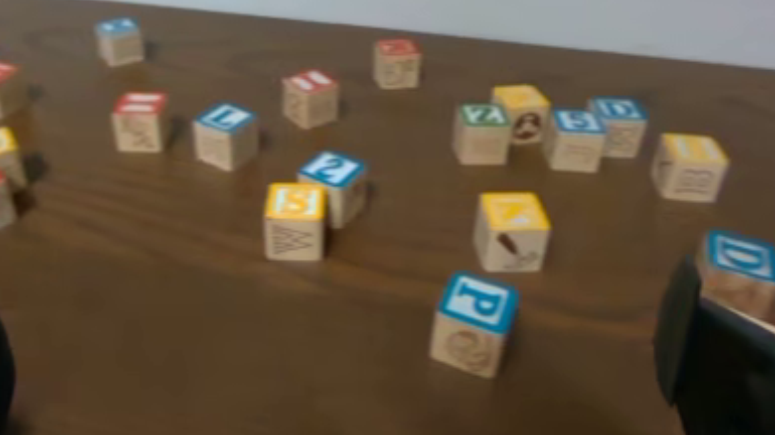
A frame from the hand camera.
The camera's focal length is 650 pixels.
The gripper tips — how far from the yellow block at [299, 201]? A rough figure will do.
Answer: 25 centimetres
